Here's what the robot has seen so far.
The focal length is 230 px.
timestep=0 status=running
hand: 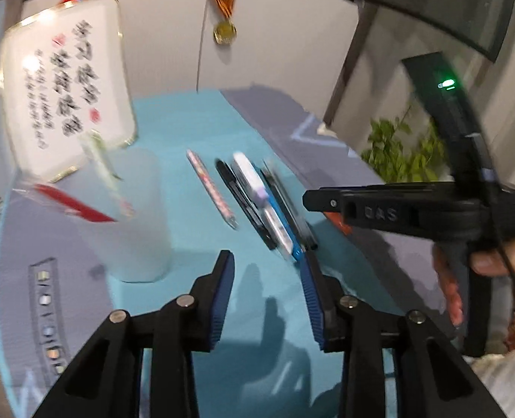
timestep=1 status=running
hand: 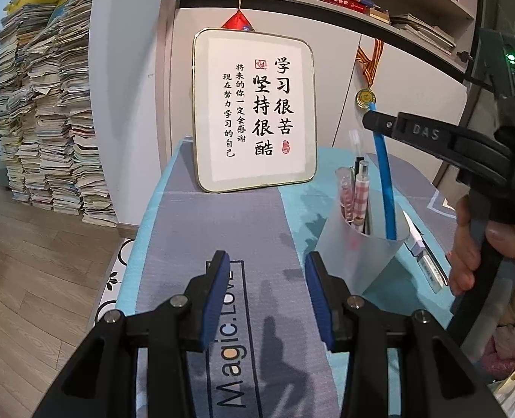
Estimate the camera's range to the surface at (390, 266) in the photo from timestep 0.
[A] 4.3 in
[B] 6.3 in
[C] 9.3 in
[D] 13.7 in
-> C
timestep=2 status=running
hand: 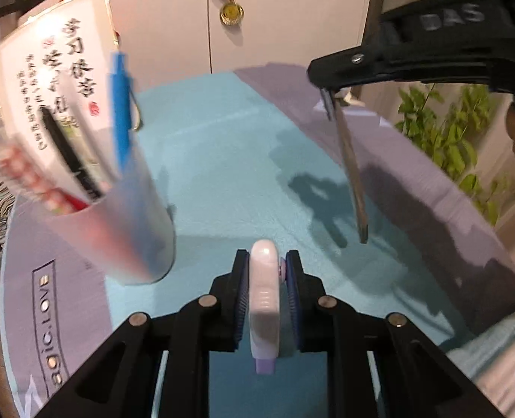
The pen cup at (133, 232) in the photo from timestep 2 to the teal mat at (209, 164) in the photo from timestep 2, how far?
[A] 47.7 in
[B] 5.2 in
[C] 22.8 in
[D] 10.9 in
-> B
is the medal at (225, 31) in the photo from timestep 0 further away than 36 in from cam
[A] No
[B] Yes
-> A
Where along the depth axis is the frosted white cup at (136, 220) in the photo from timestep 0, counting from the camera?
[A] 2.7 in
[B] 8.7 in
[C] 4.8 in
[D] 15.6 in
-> C
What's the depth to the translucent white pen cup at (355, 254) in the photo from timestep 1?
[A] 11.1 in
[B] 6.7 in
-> B
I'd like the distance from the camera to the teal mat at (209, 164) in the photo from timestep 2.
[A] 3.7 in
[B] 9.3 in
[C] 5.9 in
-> B
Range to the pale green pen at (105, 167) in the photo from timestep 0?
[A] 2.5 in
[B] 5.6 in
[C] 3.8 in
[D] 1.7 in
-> B
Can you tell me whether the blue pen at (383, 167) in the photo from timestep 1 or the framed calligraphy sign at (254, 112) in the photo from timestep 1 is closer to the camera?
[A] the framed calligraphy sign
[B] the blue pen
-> B
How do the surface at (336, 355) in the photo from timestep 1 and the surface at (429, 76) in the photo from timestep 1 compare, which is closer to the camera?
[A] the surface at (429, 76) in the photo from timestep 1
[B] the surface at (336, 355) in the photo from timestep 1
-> B
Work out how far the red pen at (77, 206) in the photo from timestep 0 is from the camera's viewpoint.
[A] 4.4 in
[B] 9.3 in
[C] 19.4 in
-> A
